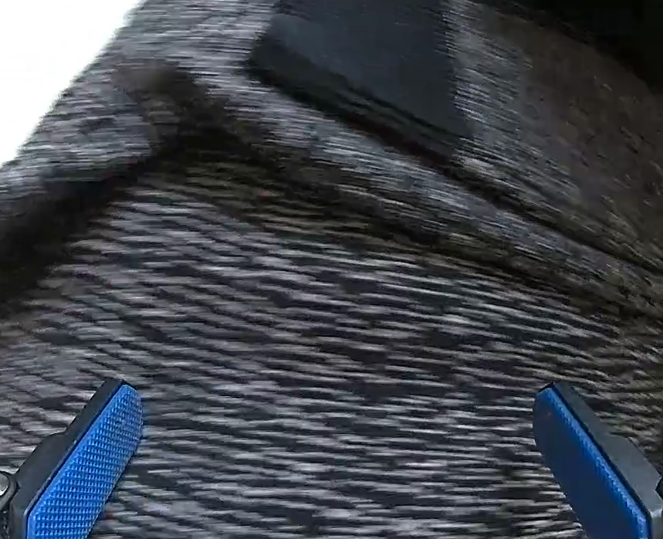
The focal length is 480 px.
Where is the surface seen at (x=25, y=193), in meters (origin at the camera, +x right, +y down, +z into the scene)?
(-0.069, -0.016, 0.090)

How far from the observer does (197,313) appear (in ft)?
0.368

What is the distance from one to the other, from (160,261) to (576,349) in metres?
0.122

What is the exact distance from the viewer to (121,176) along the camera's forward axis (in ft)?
0.362

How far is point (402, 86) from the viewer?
0.458 feet

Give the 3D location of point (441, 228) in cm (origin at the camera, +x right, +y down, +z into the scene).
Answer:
(3.0, -1.1, 12.8)

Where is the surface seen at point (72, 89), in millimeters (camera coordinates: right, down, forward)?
(-71, -49, 109)

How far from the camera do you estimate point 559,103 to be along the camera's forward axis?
16.9 centimetres

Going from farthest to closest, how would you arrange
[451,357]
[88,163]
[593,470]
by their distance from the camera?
[451,357] → [88,163] → [593,470]

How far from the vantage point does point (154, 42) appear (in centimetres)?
11.5

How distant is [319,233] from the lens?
0.414 ft

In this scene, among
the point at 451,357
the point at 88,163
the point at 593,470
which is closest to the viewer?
the point at 593,470

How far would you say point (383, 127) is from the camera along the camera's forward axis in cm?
13.2

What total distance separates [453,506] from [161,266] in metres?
0.096

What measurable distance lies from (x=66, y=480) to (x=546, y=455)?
4.00 inches

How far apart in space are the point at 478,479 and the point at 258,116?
0.110m

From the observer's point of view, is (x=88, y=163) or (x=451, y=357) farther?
(x=451, y=357)

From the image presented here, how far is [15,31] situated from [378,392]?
19.5 centimetres

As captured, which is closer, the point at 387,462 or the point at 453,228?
the point at 387,462

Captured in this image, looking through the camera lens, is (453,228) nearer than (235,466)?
No

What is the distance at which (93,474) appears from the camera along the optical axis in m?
0.080

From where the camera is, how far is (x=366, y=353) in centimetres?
11.7
